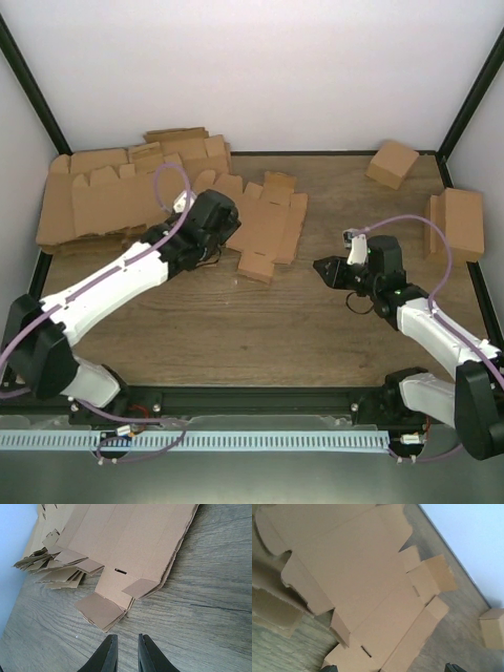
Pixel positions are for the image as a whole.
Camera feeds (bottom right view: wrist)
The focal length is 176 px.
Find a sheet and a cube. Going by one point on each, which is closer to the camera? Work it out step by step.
Sheet: at (375, 623), depth ≈ 31.3 cm
Cube: at (498, 628), depth ≈ 52.4 cm
Depths: 31.3 < 52.4
Closer to the camera: sheet
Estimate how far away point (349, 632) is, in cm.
27.6
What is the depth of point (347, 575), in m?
0.269
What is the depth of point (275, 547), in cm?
19.0
